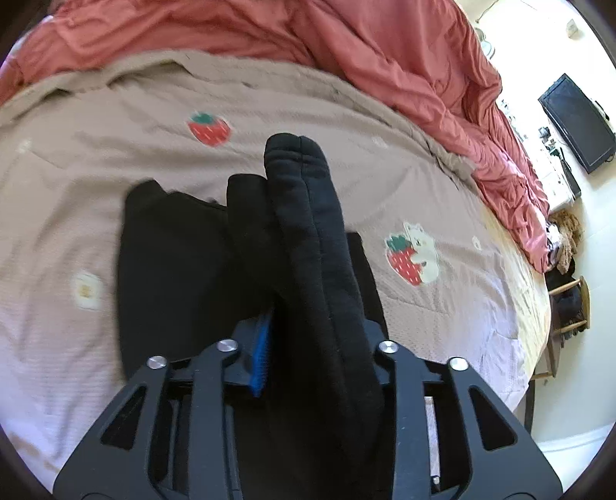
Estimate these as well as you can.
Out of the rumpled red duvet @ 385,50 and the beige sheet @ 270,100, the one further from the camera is the rumpled red duvet.
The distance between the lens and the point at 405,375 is 0.062 m.
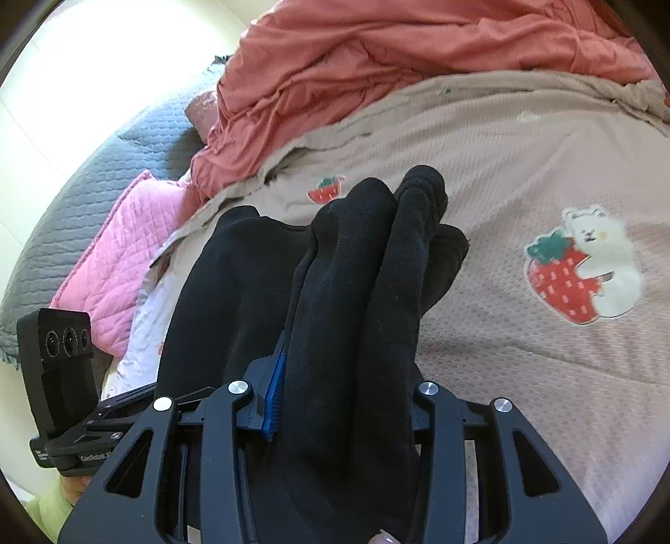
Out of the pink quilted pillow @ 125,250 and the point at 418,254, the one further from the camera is the pink quilted pillow @ 125,250.
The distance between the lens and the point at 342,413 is 0.078 m.
